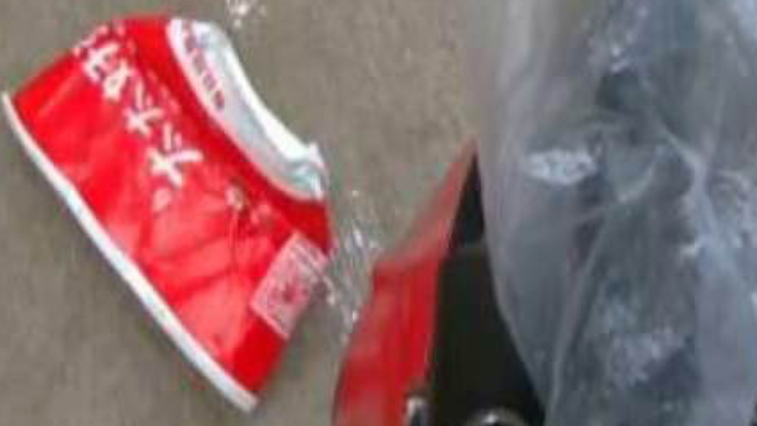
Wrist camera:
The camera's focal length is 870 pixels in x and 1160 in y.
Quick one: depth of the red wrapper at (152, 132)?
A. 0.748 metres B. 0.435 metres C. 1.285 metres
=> B. 0.435 metres
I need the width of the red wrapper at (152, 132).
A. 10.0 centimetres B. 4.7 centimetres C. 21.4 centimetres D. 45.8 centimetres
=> A. 10.0 centimetres
